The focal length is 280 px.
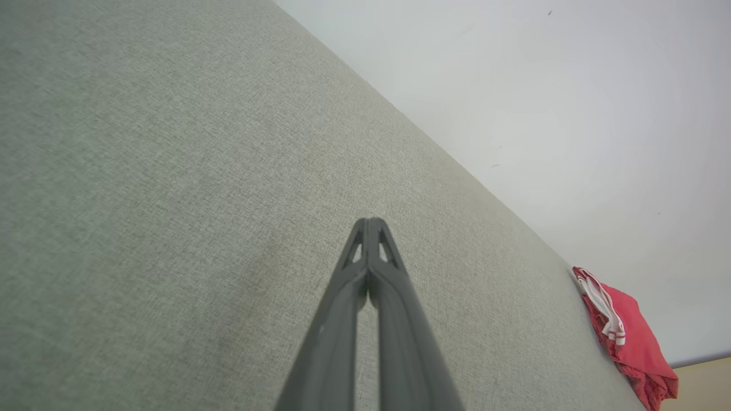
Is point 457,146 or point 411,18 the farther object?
point 457,146

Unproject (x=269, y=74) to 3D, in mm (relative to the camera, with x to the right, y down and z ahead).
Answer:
(-80, -106, 237)

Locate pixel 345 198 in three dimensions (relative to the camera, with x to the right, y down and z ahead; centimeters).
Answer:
(-1.3, 0.1, 20.7)

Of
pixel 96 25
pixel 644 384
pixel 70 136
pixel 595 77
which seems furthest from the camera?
pixel 595 77

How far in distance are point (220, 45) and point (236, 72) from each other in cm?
3.3

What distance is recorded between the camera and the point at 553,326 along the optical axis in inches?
12.17

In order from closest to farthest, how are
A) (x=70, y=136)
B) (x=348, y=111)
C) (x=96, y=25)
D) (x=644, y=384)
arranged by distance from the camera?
(x=70, y=136) < (x=96, y=25) < (x=348, y=111) < (x=644, y=384)

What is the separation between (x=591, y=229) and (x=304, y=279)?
0.786 metres

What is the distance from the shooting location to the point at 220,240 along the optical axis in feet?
0.470

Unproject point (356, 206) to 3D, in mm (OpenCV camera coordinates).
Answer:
(-5, 7, 209)

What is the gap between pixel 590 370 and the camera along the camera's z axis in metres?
0.321

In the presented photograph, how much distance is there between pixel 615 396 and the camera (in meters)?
0.338

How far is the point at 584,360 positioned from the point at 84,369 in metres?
0.457

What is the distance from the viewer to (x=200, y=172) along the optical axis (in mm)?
154

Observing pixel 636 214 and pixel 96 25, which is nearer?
pixel 96 25

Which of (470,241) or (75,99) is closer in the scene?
(75,99)

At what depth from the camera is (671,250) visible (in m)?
0.664

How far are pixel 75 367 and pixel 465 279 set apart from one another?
0.248 metres

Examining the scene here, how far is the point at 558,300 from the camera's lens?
0.362 meters

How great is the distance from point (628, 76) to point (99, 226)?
695 millimetres

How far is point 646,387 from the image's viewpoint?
39.8 cm

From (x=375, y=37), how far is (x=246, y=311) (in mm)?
496

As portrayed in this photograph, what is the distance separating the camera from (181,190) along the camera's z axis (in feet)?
0.471
